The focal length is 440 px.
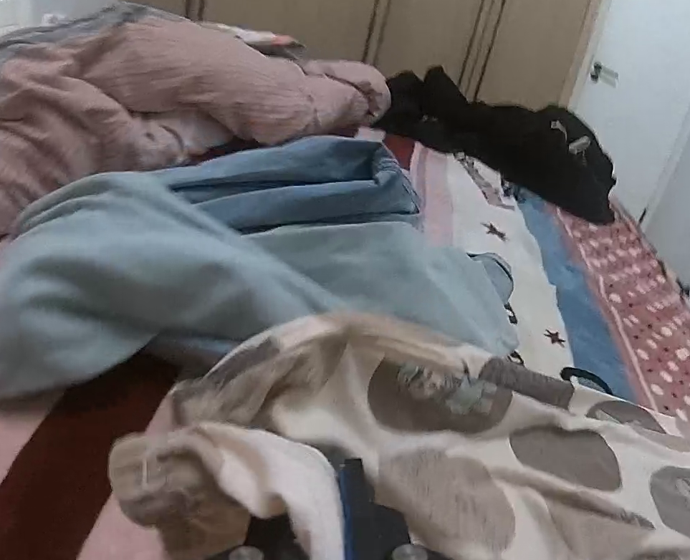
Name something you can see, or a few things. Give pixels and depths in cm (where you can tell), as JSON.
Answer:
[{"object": "pants", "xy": [543, 447]}, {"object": "pink quilt", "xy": [77, 97], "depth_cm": 43.3}, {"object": "light blue garment", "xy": [200, 276], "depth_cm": 25.8}]

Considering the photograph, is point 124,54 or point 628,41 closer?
point 124,54

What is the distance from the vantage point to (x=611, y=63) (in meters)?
2.01

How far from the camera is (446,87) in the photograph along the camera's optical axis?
39.16 inches

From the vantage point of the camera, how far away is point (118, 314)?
0.829 ft

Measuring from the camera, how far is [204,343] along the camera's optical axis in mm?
273

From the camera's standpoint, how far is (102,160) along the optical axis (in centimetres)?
50.1

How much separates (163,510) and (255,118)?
27.62 inches

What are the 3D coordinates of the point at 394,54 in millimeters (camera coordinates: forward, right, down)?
(1749, 221, -1003)

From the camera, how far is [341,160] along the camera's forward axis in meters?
0.32

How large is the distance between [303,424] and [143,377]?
13.8 centimetres

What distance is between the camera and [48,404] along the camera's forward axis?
9.79 inches

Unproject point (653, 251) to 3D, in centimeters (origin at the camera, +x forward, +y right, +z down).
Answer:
(82.8, 70.3, -9.7)

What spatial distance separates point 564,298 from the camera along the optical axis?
1.709ft

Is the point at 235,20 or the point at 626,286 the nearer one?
the point at 626,286

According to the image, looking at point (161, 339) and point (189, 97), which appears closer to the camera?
point (161, 339)

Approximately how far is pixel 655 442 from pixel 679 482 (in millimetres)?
50

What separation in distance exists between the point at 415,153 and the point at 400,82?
262mm
